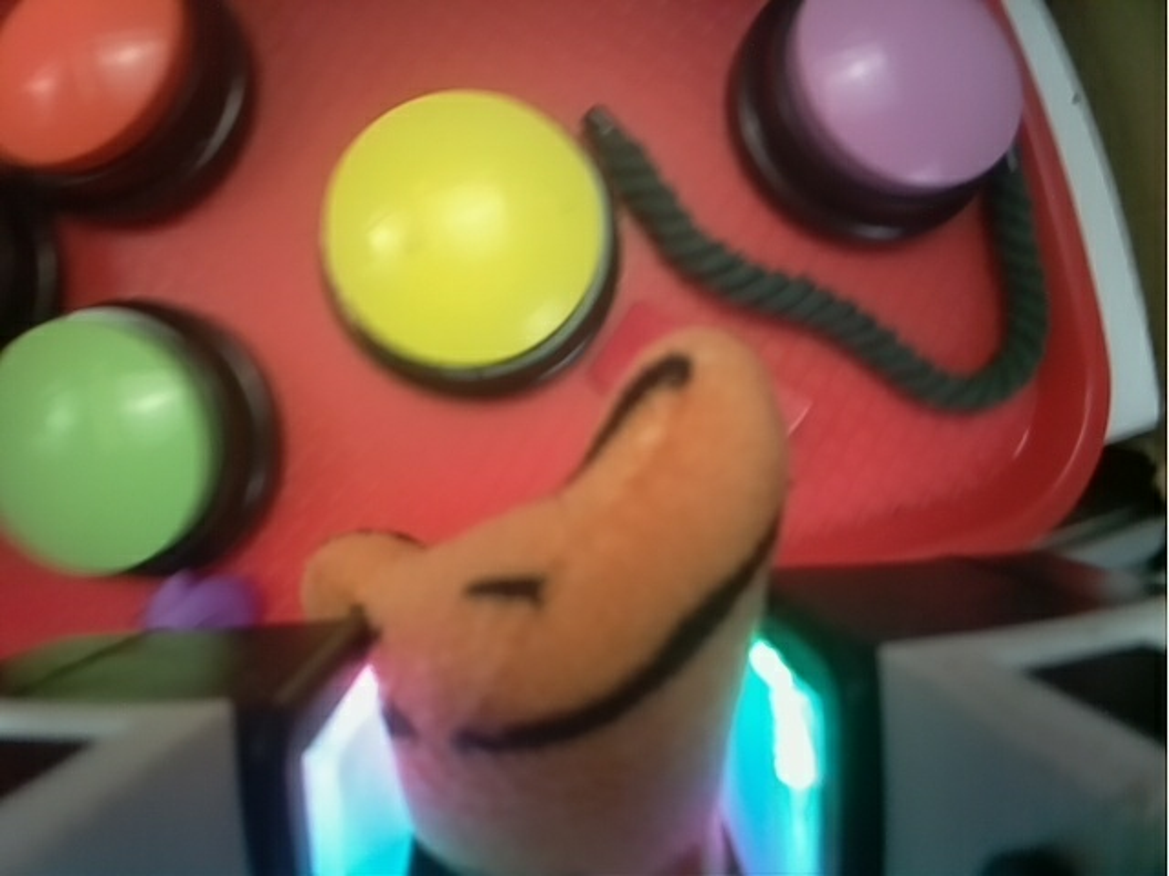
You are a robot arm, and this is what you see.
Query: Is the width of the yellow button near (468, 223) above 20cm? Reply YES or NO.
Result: NO
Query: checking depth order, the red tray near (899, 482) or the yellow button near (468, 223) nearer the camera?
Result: the yellow button
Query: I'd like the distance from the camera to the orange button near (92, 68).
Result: 14.1cm
